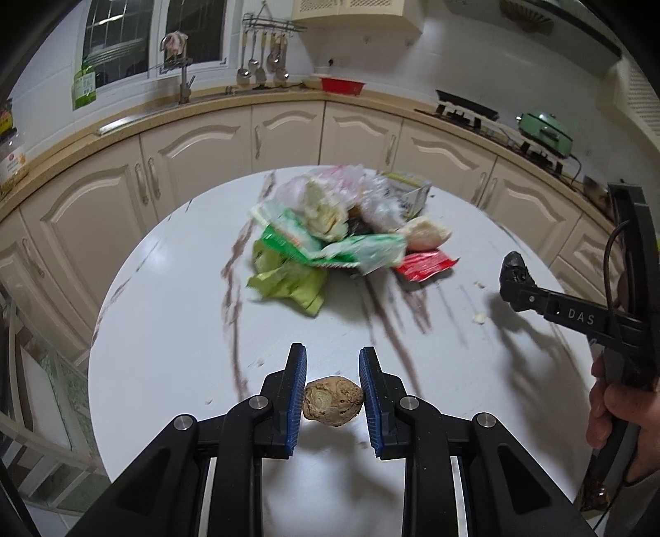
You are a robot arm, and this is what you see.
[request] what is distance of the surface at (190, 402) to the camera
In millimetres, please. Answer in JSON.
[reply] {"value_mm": 148}
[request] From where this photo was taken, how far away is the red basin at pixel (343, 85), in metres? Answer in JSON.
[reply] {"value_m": 1.053}
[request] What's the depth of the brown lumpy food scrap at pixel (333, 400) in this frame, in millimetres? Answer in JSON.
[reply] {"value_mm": 102}
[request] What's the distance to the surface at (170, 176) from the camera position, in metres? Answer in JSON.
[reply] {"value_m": 0.664}
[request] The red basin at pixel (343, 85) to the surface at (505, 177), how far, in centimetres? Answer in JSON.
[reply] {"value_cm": 92.5}
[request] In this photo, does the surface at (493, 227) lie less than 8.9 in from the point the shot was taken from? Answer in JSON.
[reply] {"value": false}
